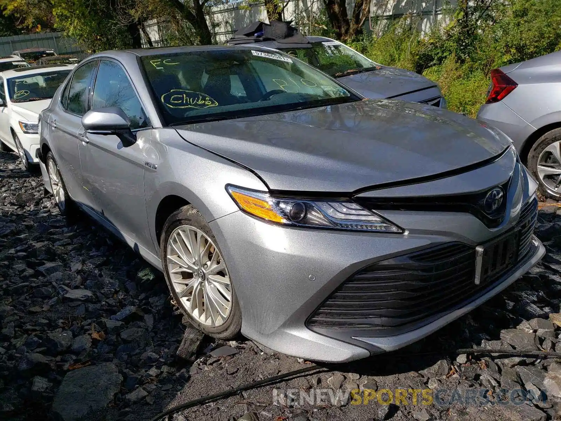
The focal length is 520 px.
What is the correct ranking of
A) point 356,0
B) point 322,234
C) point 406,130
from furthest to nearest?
point 356,0 > point 406,130 > point 322,234

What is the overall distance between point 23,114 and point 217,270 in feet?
21.8

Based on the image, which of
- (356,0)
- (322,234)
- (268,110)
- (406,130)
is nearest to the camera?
(322,234)

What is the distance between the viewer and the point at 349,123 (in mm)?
3025

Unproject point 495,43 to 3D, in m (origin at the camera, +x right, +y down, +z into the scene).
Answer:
(4.11, -3.19, 9.88)

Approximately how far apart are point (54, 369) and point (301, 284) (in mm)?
1627

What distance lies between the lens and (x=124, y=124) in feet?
10.5

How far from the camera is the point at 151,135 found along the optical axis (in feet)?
10.3

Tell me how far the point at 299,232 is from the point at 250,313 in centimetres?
53

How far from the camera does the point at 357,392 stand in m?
2.53

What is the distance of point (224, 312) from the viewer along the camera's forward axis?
2.83m

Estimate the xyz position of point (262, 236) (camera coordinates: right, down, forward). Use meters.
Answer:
(-0.08, 0.12, 2.33)

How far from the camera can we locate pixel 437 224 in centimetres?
227

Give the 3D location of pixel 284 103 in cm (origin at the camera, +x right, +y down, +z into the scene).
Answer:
(3, -74, 355)

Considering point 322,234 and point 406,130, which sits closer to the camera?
point 322,234

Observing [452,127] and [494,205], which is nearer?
[494,205]

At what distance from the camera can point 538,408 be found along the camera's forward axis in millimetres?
2344

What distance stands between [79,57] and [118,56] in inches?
990

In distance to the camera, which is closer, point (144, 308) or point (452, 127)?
point (452, 127)

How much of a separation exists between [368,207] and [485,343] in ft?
3.73

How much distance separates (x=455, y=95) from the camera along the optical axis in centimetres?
856

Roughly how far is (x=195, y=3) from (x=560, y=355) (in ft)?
47.5

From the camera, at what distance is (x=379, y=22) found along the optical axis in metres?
13.9
